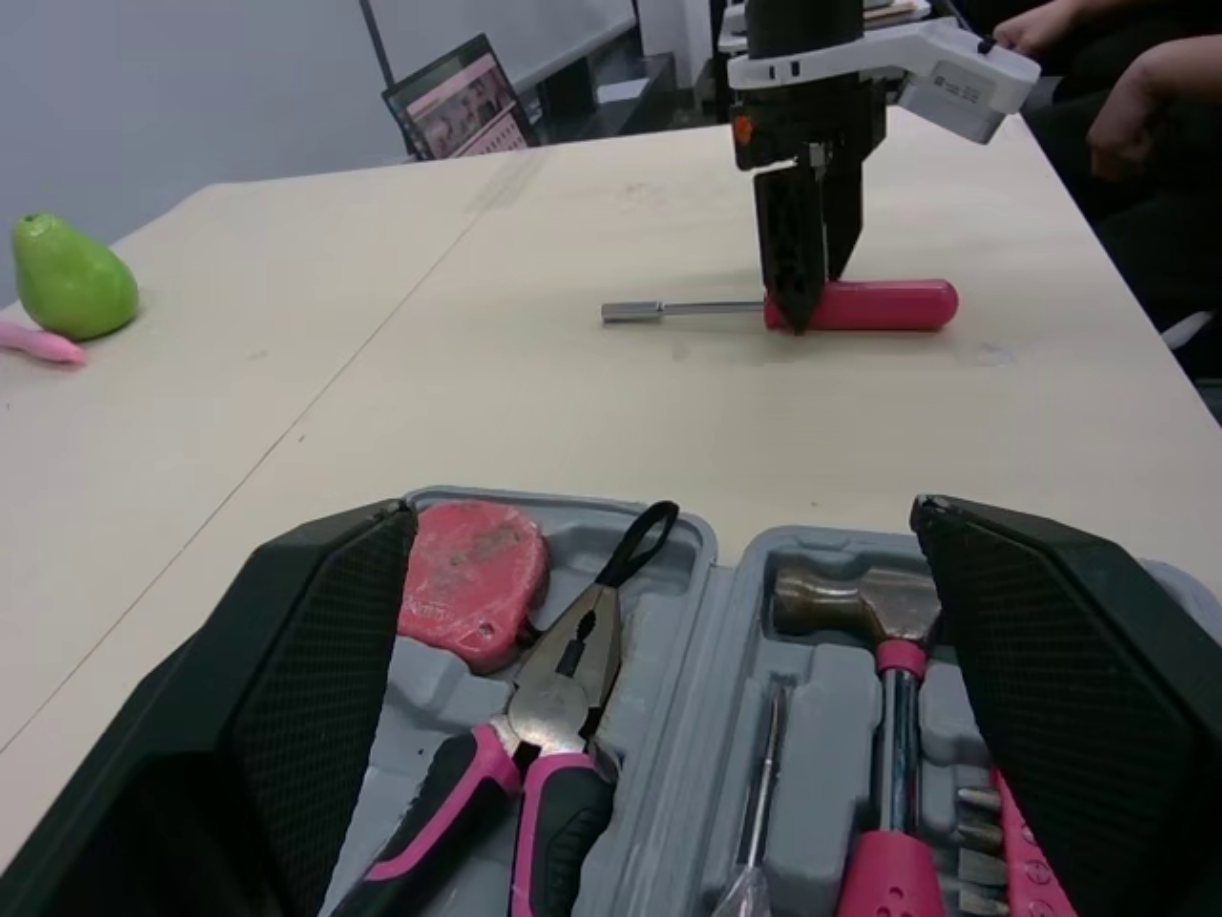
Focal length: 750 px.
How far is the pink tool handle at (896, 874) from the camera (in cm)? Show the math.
Real size ≈ 1.8 cm
Endpoints: (848, 874), (936, 874)
Apparent size = 936 − 848 = 88 px
Depth = focal length × real size ÷ apparent size = 750 × 1.8 ÷ 88 = 15.3 cm
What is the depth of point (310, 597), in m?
0.07
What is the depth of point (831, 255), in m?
0.34
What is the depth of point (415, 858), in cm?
16.7
